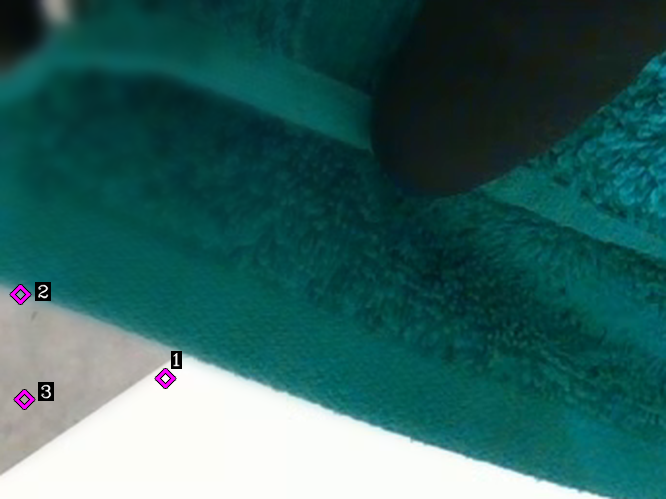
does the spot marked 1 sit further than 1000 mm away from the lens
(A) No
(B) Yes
A
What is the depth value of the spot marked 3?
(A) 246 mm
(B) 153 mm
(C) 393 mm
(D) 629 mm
D
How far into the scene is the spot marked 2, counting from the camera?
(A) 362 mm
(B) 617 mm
B
